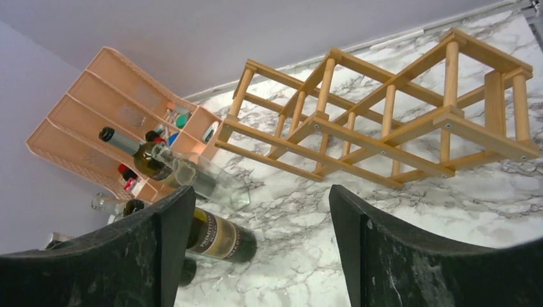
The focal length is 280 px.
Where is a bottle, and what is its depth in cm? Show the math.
Position in the image: (152, 167)
Edges: (135, 165), (153, 142)
Size in pixels = sqrt((153 - 135)^2 + (165 - 142)^2) = 29 px
Real size ≈ 5.8 cm
Depth = focal length * real size / size in pixels = 280 * 5.8 / 29 = 56.0 cm
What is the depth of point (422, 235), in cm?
7.9
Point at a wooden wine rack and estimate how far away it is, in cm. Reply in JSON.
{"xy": [510, 75], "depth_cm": 35.0}
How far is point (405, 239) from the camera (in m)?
0.074
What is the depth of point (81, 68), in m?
0.880
